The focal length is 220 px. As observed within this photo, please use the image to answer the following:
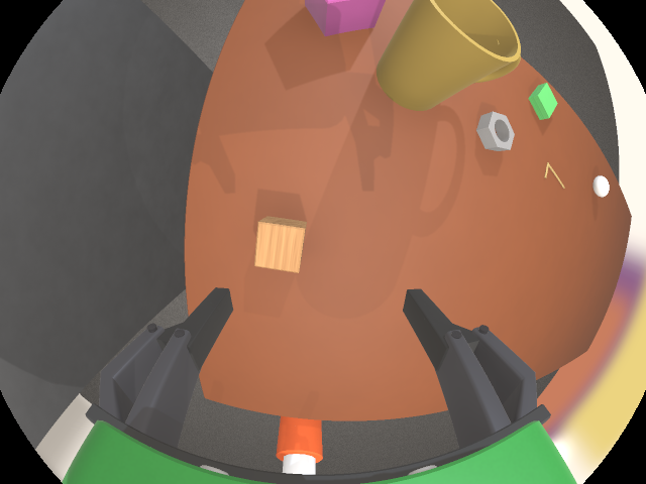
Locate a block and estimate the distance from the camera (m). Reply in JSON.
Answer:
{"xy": [280, 244], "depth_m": 0.160}

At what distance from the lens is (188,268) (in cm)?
19.8

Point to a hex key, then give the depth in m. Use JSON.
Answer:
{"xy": [553, 172], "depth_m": 0.182}

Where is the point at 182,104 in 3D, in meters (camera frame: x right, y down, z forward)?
(-0.317, -0.310, 0.358)

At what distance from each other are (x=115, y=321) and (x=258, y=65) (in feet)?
1.53

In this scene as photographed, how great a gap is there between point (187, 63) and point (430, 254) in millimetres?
583

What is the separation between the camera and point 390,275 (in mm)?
207

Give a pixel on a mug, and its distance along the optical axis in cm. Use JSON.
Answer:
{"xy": [445, 51], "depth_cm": 7.7}

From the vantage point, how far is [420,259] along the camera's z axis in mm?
204

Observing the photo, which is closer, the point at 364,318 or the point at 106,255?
the point at 364,318

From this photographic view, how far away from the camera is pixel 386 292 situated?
211mm

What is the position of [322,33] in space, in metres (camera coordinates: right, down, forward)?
(0.000, -0.203, 0.147)

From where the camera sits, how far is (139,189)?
311 millimetres

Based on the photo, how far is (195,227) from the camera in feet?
0.62

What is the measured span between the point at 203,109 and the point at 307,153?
0.11 m

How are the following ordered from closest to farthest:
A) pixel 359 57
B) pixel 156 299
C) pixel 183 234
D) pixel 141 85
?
pixel 359 57
pixel 141 85
pixel 156 299
pixel 183 234

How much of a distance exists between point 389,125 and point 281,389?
32.7 cm

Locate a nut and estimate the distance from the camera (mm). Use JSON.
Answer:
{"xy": [501, 129], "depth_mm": 164}

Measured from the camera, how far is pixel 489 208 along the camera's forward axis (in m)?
0.19

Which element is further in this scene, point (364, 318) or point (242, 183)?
point (364, 318)

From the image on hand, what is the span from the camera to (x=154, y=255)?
0.40 m
